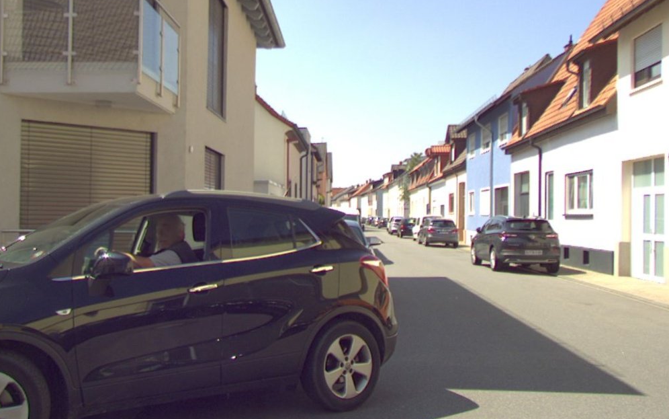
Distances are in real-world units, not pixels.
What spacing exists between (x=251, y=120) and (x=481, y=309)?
25.4 feet

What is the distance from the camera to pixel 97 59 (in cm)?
859

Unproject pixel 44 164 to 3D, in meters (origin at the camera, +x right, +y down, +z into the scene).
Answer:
(-3.66, -0.55, 8.10)

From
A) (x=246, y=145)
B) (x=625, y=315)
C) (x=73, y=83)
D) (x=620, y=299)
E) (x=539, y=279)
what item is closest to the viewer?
(x=73, y=83)

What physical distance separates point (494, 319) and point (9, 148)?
7.25m

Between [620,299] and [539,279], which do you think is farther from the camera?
[539,279]

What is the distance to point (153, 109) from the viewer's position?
8905 millimetres

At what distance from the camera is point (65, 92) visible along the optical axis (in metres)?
7.60

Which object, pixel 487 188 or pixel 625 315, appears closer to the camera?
pixel 625 315

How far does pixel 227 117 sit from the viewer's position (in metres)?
13.1

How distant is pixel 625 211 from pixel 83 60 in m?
14.9

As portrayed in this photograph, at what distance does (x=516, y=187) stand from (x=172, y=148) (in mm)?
22600

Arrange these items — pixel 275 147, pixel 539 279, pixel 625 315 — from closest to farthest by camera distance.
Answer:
pixel 625 315 < pixel 539 279 < pixel 275 147

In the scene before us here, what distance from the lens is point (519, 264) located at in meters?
19.5

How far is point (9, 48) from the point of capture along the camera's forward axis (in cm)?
771

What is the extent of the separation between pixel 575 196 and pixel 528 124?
487cm

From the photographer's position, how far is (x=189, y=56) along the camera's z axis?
382 inches

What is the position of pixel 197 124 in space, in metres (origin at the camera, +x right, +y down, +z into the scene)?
(-2.17, -1.30, 10.33)

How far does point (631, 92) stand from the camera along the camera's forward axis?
59.3 ft

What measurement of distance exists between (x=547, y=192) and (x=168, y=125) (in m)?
18.5

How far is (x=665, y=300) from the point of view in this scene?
14.1 meters

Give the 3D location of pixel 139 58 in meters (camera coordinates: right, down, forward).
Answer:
(-2.73, -2.05, 9.07)

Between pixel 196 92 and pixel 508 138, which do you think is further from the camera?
pixel 508 138
